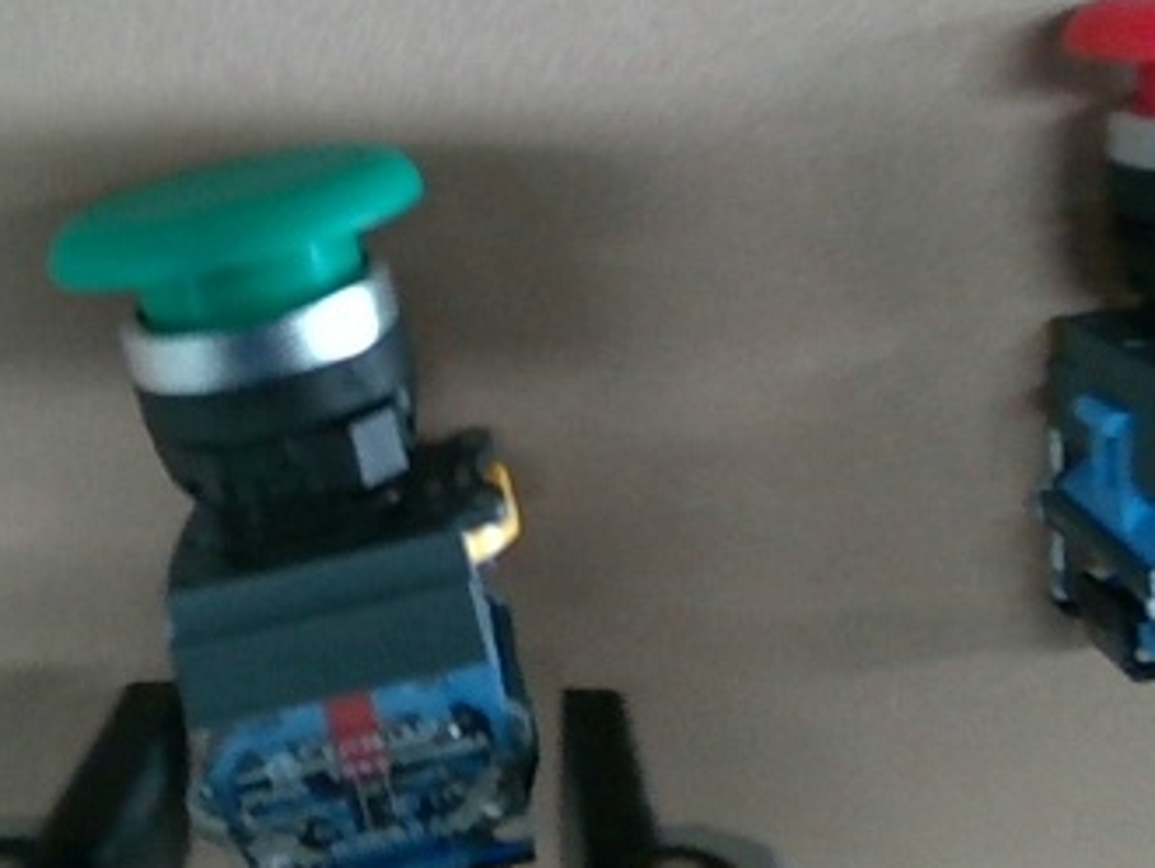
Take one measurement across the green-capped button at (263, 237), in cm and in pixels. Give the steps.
Actual size ≈ 3.7 cm
Endpoints: (57, 283), (413, 204)
Size in pixels = √((413 - 57)² + (283 - 204)²) = 365 px
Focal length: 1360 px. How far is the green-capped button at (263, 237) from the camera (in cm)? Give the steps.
Distance from the camera = focal length · actual size / size in pixels = 1360 · 3.7 / 365 = 13.8 cm
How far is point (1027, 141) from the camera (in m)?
0.16
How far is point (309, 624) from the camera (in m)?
0.14
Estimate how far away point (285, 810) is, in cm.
14.2
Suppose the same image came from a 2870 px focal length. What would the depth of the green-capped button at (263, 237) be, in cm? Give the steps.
Distance from the camera = focal length · actual size / size in pixels = 2870 · 3.7 / 365 = 29.1 cm
